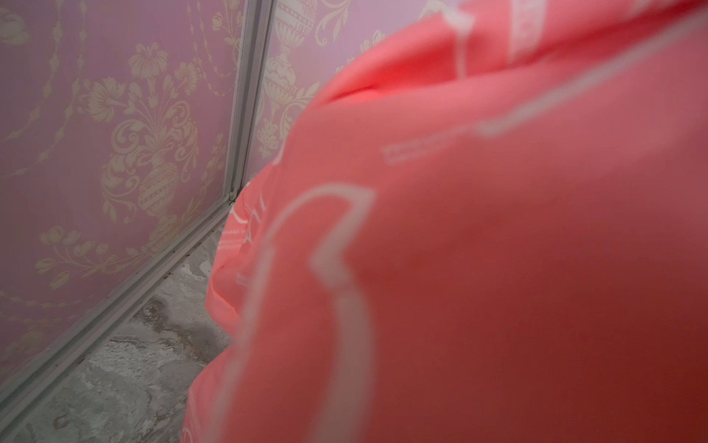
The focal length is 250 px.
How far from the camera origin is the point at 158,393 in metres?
0.341

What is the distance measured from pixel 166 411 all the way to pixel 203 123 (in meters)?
0.416

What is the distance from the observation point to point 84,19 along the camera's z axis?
0.223 meters

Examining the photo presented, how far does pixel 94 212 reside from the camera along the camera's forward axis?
325mm

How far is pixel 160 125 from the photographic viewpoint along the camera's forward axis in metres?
0.358

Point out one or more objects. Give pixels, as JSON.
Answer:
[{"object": "cloth", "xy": [498, 268]}]

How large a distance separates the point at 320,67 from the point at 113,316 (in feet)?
1.688

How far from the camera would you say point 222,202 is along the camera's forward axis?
63.6 centimetres

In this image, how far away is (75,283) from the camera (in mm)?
351

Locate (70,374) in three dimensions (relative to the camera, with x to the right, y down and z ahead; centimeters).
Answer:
(-36.2, 18.9, 31.9)

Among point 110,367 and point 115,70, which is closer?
point 115,70

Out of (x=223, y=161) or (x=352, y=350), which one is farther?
(x=223, y=161)

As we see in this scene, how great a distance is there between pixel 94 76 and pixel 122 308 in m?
0.322

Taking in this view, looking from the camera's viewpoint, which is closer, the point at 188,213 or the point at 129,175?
the point at 129,175

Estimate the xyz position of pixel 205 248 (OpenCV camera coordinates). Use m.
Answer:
(-0.293, 0.057, 0.498)

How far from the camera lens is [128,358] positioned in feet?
1.151

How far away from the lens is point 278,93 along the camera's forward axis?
1.669 feet

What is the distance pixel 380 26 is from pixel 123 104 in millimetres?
374
